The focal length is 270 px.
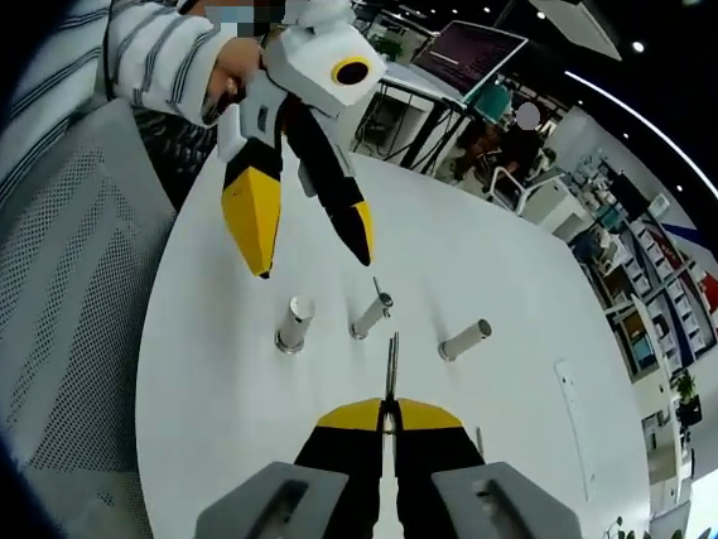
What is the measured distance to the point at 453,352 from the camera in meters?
0.267

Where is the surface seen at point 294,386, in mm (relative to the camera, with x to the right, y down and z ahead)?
(-54, 96, 201)

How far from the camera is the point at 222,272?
0.780ft

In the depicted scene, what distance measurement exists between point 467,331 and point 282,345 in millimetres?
180

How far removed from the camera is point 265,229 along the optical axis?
4.85 inches

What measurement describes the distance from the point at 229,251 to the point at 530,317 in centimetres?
47.3

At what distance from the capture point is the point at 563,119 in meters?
3.746

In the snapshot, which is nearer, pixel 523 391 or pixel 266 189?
pixel 266 189

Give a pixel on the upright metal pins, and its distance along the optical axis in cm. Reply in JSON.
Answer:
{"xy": [372, 317], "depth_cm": 22.4}

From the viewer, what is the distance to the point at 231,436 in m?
0.155

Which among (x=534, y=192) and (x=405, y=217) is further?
(x=534, y=192)

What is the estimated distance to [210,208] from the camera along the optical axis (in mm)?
276

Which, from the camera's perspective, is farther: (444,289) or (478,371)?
(444,289)

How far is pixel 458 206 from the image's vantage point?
20.80 inches

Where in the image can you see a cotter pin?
(393, 365)

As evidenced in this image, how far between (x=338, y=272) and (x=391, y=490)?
22.8 centimetres

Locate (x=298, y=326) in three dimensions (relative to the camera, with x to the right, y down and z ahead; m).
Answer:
(-0.044, 0.040, 0.185)

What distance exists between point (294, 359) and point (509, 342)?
0.987ft

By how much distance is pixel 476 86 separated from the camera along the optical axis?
1.416 feet
